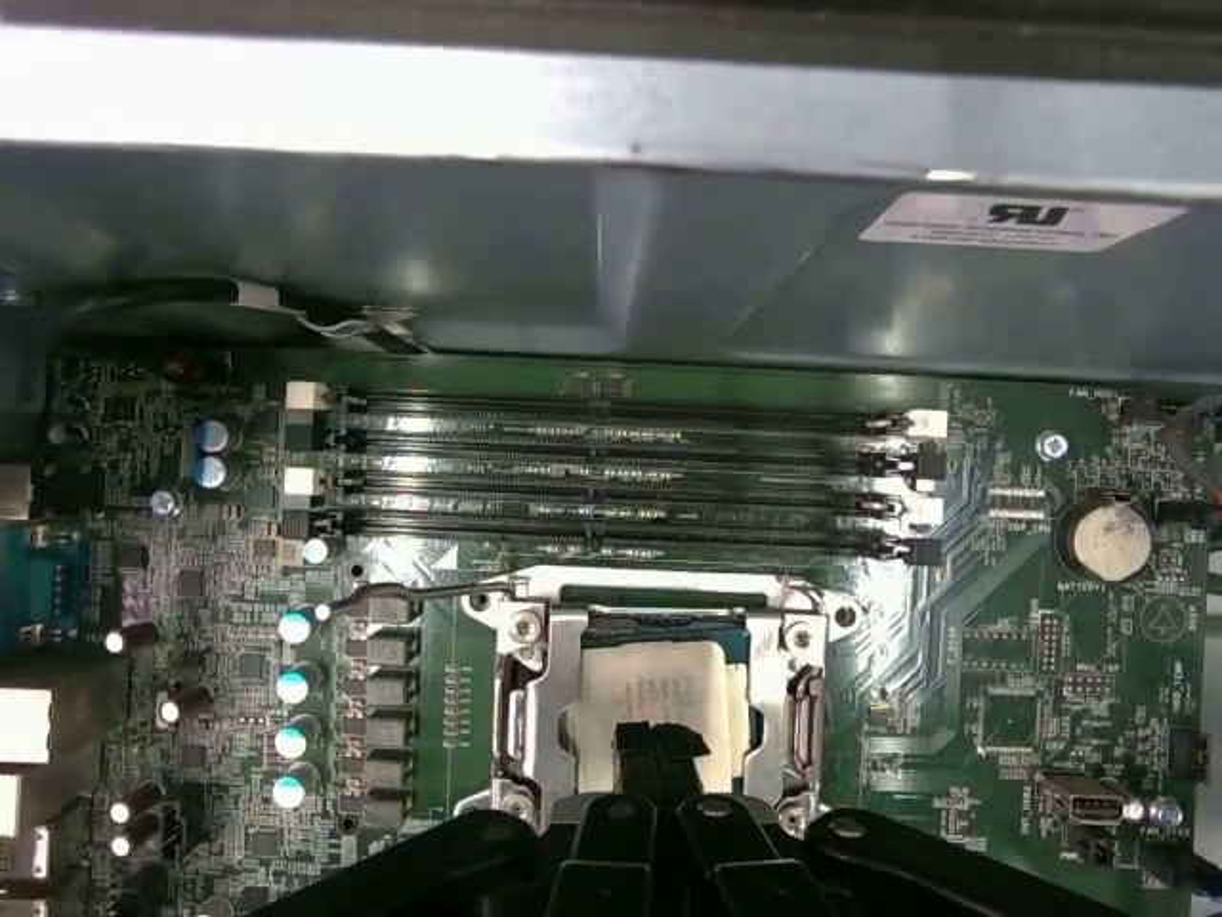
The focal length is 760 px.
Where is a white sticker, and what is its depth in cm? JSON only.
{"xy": [982, 220], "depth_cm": 8.6}
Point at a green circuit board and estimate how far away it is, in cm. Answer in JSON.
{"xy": [999, 667], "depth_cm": 19.7}
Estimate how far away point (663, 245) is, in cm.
10.3
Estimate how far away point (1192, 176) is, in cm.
7.4
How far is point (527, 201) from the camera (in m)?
0.092
